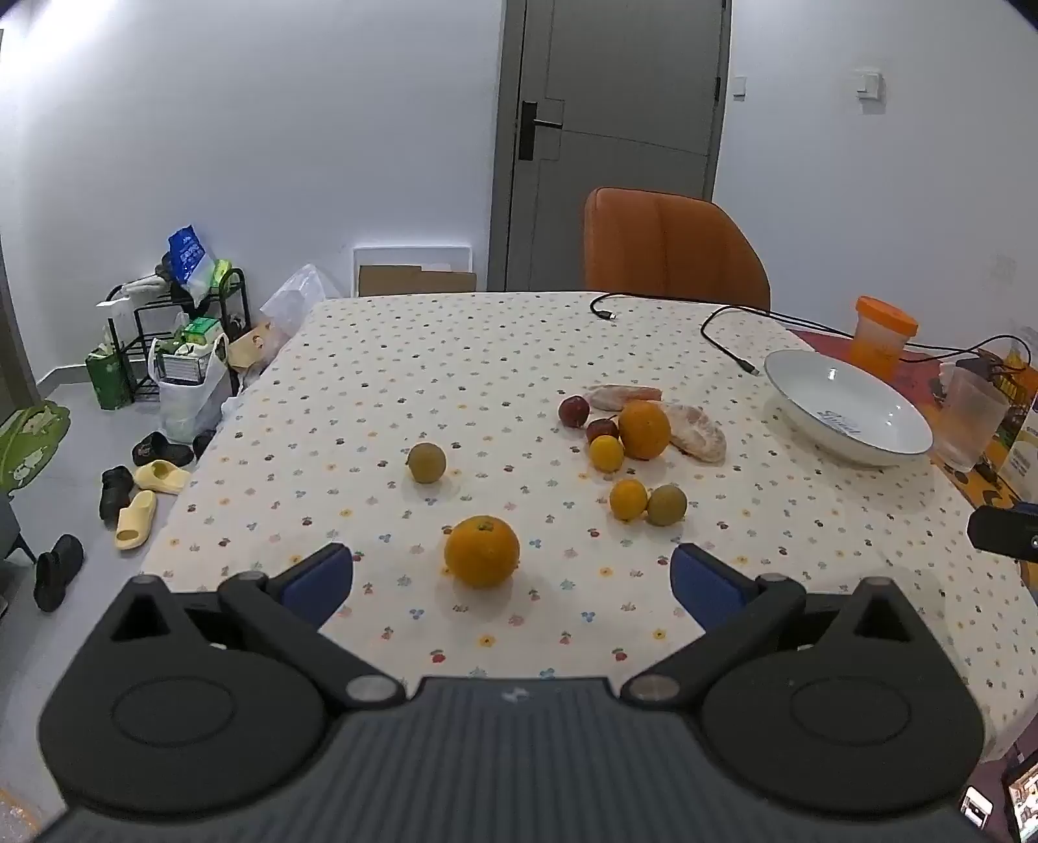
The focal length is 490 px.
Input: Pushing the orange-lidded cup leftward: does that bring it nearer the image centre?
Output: Yes
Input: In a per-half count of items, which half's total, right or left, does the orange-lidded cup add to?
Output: Right
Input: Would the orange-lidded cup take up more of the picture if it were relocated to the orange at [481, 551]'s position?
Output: Yes
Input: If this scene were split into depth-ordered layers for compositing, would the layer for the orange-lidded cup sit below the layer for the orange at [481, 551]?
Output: Yes
